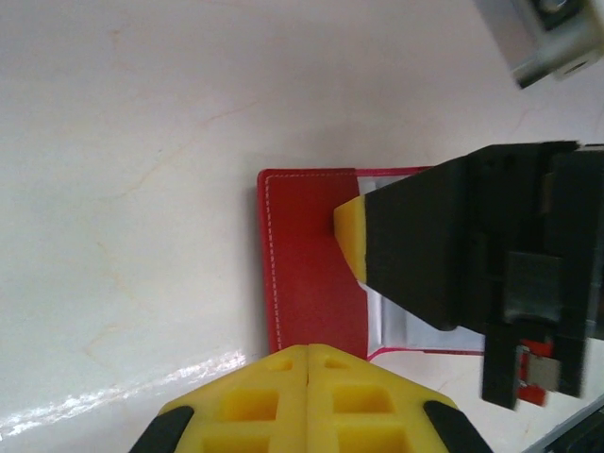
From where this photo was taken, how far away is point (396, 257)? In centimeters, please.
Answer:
13.4 cm, roughly.
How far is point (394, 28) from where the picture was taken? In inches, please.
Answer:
It's 8.1 in away.
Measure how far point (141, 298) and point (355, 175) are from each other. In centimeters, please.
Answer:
It comes to 11.2 cm.
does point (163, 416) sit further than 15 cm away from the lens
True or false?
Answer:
False
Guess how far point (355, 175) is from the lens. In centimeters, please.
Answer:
Its depth is about 18.5 cm.
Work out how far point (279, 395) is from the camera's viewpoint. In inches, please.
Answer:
The depth is 2.7 in.
